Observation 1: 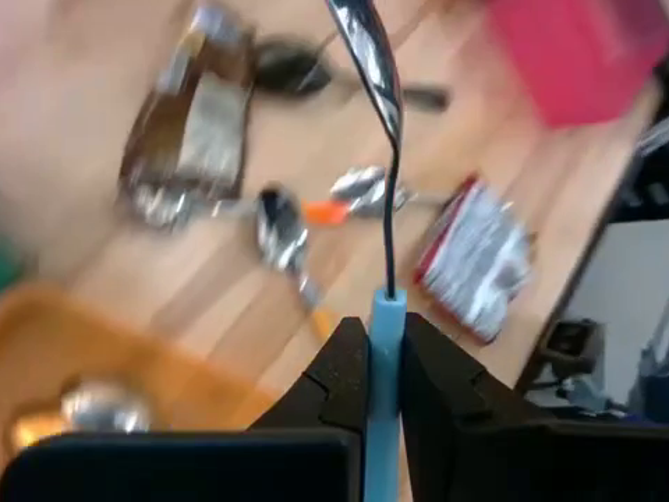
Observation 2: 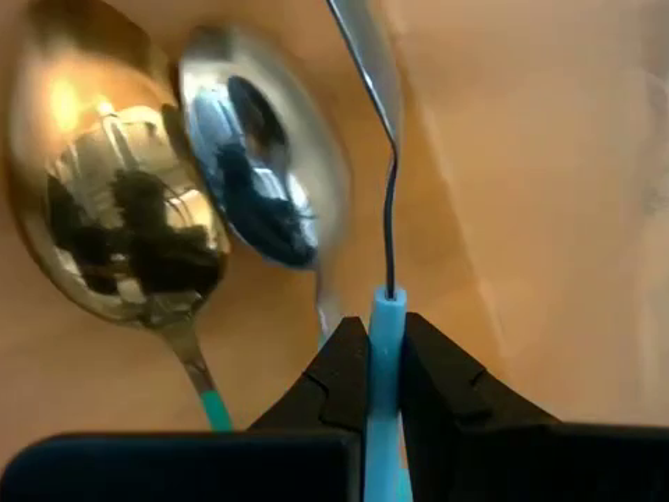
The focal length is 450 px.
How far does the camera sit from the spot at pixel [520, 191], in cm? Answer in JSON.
{"result_cm": 15.1}
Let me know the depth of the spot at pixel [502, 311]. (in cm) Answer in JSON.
{"result_cm": 17.2}
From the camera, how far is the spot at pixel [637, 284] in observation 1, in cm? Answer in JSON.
{"result_cm": 217.2}
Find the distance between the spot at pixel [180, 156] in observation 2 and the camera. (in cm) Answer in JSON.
{"result_cm": 8.8}
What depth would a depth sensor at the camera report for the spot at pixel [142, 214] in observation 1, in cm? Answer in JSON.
{"result_cm": 26.8}
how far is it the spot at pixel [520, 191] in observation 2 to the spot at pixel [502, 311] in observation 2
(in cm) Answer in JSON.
{"result_cm": 4.8}
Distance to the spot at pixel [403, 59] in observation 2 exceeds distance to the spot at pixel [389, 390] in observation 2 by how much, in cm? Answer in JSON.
{"result_cm": 2.9}
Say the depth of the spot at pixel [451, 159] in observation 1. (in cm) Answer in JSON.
{"result_cm": 42.8}
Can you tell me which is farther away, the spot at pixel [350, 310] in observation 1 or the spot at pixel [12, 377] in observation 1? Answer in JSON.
{"result": "spot at pixel [350, 310] in observation 1"}
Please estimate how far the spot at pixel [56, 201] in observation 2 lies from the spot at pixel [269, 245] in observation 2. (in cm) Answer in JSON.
{"result_cm": 4.2}
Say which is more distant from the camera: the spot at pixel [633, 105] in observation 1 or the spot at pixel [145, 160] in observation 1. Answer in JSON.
{"result": "spot at pixel [633, 105] in observation 1"}
